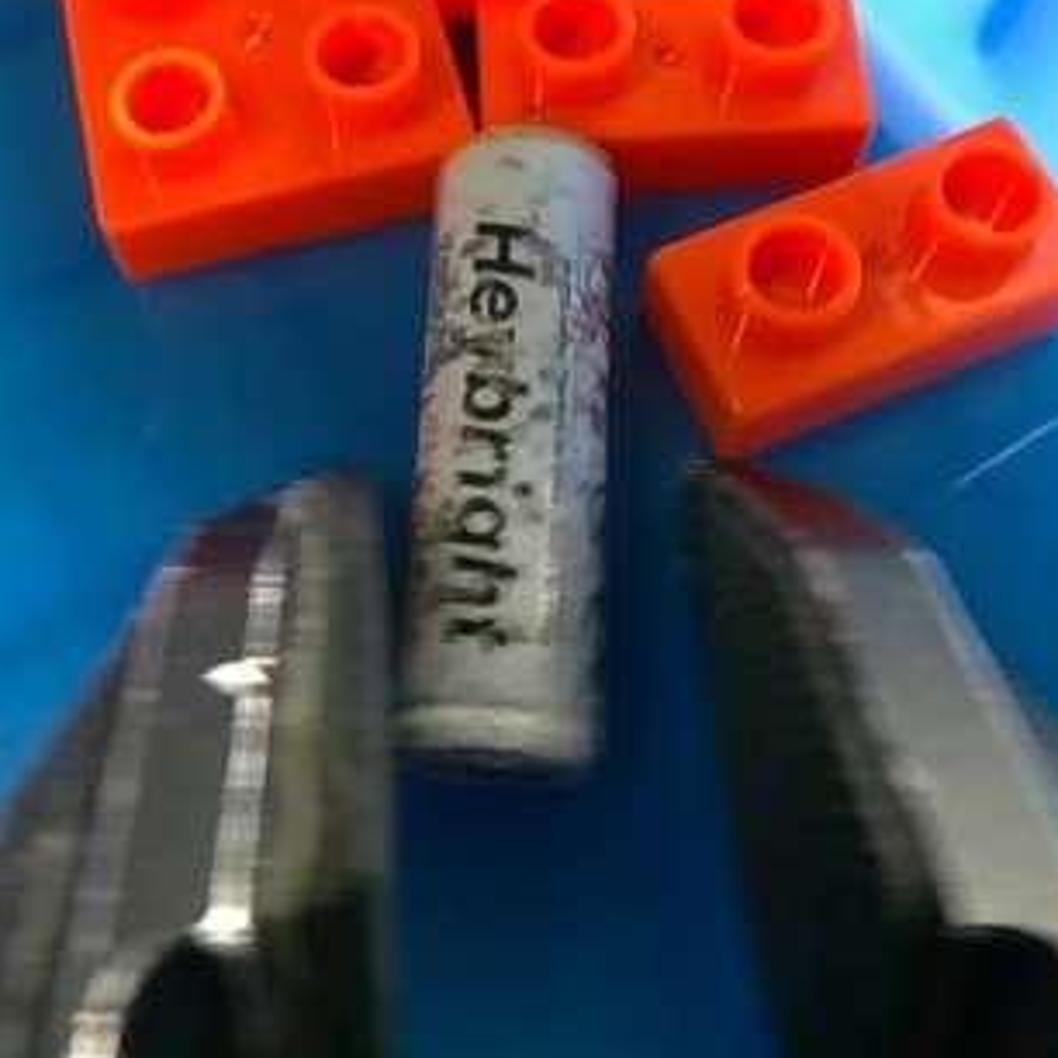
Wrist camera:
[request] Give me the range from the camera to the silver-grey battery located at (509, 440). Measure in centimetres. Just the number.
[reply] 9.2
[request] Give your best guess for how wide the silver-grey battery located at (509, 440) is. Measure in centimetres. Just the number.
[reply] 1.3
